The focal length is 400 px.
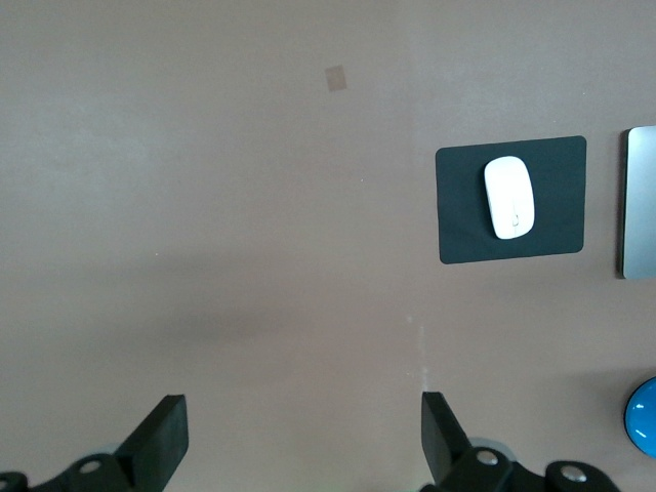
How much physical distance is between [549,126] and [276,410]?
0.57 meters

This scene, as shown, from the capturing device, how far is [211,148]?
0.54 m

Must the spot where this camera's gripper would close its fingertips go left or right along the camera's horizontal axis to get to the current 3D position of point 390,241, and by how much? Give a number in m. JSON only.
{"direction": "right", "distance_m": 0.094}

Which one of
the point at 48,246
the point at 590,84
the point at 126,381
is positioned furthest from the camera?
the point at 126,381

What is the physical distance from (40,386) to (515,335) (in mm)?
729

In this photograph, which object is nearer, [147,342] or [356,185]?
[356,185]

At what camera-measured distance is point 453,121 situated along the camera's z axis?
0.53 meters

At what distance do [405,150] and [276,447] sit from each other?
1.629 ft

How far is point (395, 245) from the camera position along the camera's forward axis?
1.856ft

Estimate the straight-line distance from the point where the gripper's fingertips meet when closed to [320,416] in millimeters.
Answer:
496

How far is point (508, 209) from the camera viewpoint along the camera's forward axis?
21.01 inches

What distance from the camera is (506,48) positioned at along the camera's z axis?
515 millimetres

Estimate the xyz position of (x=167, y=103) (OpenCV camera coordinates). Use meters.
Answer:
(-0.218, -0.196, 0.525)

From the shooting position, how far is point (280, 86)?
0.52 m

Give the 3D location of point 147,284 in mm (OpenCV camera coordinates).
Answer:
(-268, 49, 575)

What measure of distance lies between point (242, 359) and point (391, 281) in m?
0.25

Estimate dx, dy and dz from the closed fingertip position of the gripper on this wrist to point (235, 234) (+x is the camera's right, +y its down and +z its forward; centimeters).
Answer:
(-12.5, -8.5, 39.7)

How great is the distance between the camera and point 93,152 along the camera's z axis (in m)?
0.54

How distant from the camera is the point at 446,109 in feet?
1.74

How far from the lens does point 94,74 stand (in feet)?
1.70

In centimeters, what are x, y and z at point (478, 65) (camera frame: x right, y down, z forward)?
(19.3, -24.4, 51.9)

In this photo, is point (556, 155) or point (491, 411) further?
point (491, 411)

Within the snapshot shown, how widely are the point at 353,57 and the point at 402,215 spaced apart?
8.61 inches

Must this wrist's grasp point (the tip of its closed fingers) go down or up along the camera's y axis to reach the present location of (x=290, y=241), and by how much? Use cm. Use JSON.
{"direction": "up", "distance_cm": 7.5}

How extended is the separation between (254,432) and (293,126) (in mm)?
467

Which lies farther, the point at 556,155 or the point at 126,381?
the point at 126,381

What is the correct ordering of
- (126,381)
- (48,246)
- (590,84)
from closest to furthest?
(590,84) → (48,246) → (126,381)
